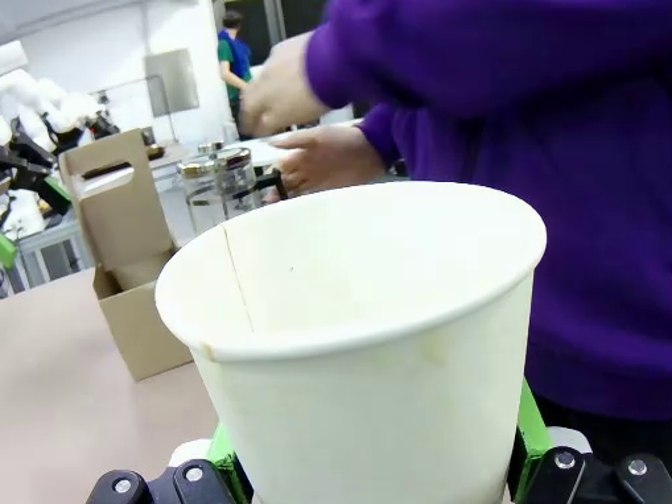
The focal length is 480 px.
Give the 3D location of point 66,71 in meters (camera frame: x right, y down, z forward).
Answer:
(-3.333, -2.244, 5.014)

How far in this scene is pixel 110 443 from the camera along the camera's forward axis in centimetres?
34.5

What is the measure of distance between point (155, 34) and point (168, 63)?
43.3cm

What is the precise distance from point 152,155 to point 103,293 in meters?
1.64

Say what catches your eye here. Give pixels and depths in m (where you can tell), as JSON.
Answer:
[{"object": "cup", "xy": [366, 337]}, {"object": "pot", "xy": [221, 185], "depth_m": 0.447}]

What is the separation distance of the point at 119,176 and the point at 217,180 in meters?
0.11

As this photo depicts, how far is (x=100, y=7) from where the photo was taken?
16.223 ft

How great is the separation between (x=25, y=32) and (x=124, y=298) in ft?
20.48

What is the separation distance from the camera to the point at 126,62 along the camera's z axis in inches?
208.74

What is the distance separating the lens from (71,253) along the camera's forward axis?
104.30 inches

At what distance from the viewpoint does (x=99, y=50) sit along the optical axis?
5120mm

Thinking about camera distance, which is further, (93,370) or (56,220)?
(56,220)

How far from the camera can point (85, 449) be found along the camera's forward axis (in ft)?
1.12

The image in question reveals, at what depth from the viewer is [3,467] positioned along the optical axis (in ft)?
1.05

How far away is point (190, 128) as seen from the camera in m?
5.84

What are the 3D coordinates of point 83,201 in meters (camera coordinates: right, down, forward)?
(-0.253, -0.052, 0.436)

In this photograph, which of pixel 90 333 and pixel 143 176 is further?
pixel 90 333
